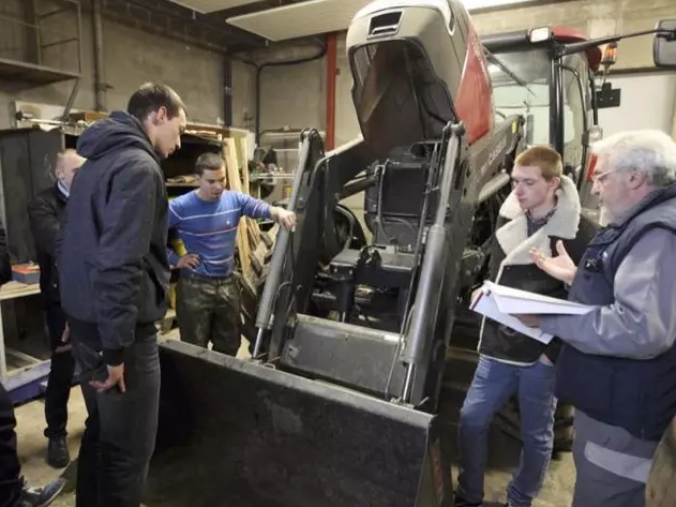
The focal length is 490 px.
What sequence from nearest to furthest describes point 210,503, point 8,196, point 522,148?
point 210,503
point 522,148
point 8,196

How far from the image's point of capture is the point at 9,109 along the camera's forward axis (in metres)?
4.77

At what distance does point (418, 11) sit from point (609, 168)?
1.05 m

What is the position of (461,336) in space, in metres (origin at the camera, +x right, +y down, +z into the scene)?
(0.88, 0.59, 3.57)

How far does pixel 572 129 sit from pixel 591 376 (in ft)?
8.07

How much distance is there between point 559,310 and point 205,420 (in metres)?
1.41

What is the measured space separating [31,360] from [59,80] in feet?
10.3

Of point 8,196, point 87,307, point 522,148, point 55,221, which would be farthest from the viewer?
point 8,196

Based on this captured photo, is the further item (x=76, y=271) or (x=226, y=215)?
(x=226, y=215)

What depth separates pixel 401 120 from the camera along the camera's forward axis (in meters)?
2.40

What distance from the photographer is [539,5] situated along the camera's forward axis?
6.20 meters

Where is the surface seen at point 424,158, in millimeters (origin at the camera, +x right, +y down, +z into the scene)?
(413, -455, 2369)

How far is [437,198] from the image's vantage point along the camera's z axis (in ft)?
6.82

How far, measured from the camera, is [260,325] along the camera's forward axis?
6.99ft

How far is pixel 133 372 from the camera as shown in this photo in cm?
164

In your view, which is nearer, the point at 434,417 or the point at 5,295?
the point at 434,417

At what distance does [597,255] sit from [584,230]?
56 cm

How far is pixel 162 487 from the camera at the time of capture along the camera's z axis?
2.05 m

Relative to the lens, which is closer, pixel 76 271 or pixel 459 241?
pixel 76 271

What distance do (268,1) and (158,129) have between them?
5.78 meters

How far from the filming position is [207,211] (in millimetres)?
2747

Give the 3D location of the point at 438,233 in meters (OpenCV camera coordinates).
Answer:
(0.38, -0.08, 1.89)

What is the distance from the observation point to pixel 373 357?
202cm
